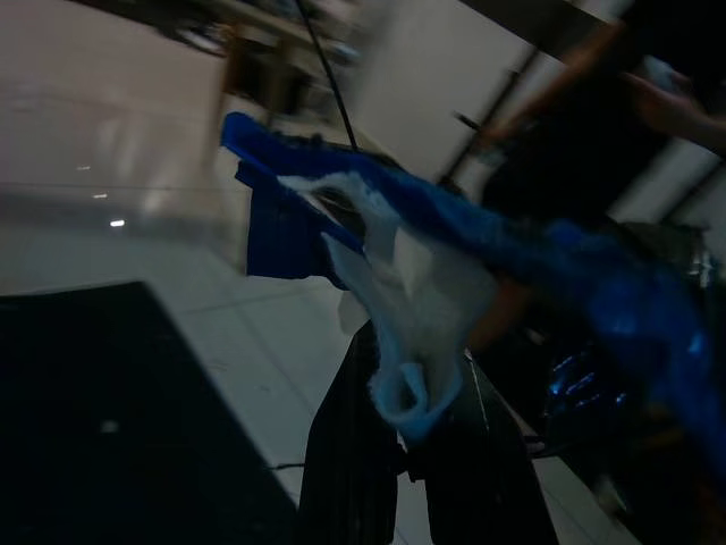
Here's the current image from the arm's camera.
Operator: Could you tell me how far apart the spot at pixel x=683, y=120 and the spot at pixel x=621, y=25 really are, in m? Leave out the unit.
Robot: 0.266
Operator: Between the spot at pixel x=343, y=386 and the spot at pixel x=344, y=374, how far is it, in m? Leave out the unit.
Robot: 0.003
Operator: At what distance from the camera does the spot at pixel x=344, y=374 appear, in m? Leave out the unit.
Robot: 0.079
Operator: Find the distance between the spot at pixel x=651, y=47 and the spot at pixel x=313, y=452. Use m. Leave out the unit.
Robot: 1.257
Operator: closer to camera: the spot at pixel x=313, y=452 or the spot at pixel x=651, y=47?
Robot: spot at pixel x=313, y=452
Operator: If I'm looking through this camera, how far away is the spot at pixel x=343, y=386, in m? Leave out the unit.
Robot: 0.077
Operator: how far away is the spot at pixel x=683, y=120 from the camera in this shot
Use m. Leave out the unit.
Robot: 0.976
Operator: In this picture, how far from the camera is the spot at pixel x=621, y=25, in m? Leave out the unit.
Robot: 1.047
